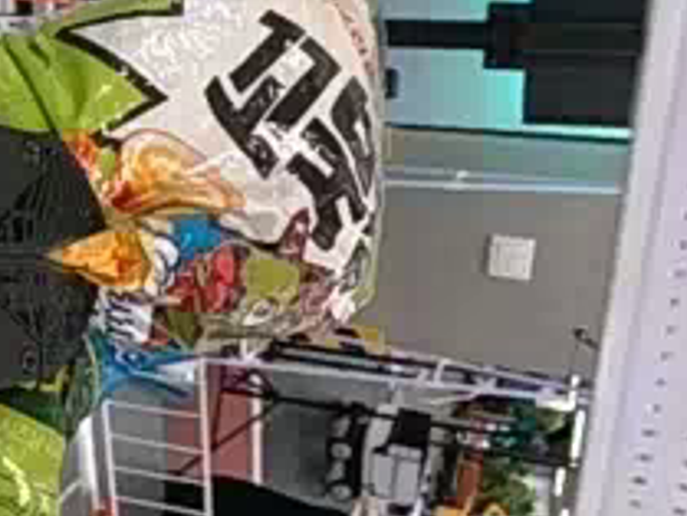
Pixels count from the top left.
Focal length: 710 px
farther one between the spot at pixel (659, 422) and the spot at pixel (382, 300) = spot at pixel (382, 300)
the spot at pixel (596, 412) observed depth (m) = 0.4
lens-to-spot at pixel (507, 129) distance (m) = 2.0
Distance (the spot at pixel (399, 290), the spot at pixel (596, 412)) (m) = 1.8
more distant: the spot at pixel (639, 294) or the spot at pixel (399, 290) = spot at pixel (399, 290)
distance from camera to the spot at pixel (448, 327) (m) = 2.2
